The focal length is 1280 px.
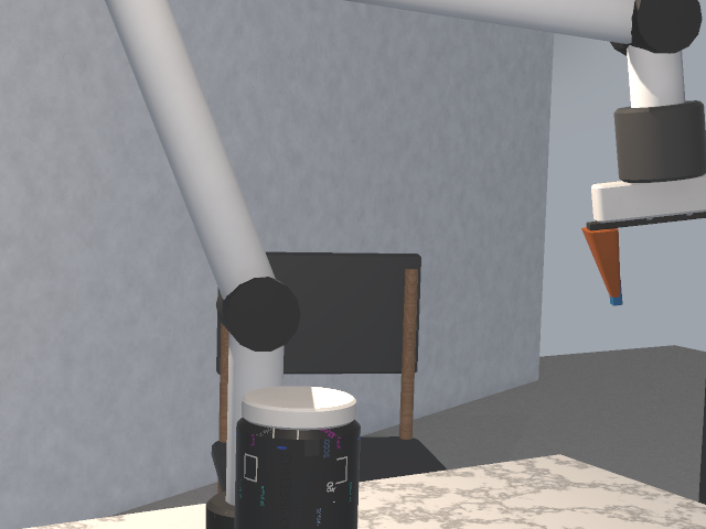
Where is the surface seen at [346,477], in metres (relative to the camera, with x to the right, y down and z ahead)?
(-0.004, 0.146, 0.875)

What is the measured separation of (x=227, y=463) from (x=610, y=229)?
371mm

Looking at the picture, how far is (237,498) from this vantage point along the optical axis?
886 mm

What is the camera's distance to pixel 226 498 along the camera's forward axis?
102.0cm

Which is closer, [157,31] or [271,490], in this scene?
[271,490]

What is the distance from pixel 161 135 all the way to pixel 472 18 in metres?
0.265

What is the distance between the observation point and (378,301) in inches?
104.49

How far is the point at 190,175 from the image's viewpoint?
970mm

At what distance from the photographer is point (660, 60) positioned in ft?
3.425

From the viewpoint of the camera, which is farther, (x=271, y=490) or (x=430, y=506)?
(x=430, y=506)

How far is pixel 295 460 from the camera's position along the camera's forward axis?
85.6cm

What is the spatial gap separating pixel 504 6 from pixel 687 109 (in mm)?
174

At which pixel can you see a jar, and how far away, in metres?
[297,460], 0.856 metres

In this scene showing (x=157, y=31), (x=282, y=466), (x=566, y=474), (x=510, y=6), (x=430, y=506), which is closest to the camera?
(x=282, y=466)

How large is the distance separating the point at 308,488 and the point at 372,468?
63.05 inches

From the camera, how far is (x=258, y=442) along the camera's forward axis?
86.3cm

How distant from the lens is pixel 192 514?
3.613 feet

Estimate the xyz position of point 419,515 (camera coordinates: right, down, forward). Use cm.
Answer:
(5.8, 21.9, 111.7)
